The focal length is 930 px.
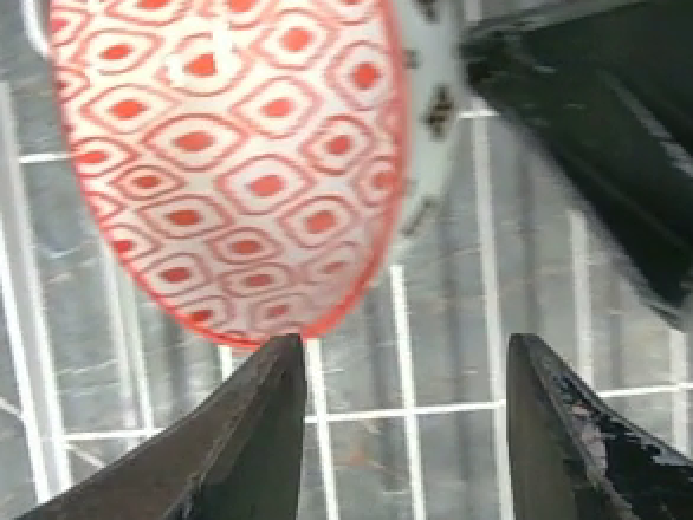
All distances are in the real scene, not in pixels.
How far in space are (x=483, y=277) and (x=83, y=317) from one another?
0.137m

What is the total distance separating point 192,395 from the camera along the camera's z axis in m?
0.325

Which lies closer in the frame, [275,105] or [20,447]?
[275,105]

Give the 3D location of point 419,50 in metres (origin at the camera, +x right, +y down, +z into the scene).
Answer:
(0.014, -0.041, 0.178)

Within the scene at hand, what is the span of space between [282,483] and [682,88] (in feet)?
0.319

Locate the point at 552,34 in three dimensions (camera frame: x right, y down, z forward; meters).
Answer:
(0.040, -0.044, 0.178)

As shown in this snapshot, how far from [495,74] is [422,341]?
138 mm

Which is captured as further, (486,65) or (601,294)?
(601,294)

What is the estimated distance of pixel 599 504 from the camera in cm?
8.1

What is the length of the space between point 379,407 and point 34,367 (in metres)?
0.120

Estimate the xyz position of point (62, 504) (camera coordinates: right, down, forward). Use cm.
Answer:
(-2.6, 2.2, 8.7)

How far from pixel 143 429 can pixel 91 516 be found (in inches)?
10.00

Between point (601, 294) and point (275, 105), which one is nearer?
point (275, 105)

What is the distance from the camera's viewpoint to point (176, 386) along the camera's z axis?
12.77 inches

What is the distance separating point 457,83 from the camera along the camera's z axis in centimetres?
19.5

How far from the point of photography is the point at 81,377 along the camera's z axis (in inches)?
12.90

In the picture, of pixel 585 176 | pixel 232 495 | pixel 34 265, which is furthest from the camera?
pixel 34 265

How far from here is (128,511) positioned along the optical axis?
83mm

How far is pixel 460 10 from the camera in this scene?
28.7cm

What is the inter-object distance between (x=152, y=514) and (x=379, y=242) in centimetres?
10.5

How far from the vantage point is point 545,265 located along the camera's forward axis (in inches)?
11.88

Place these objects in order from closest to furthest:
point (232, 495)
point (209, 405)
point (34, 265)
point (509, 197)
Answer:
point (232, 495) → point (209, 405) → point (509, 197) → point (34, 265)

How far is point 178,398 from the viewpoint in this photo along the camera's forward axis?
325 millimetres
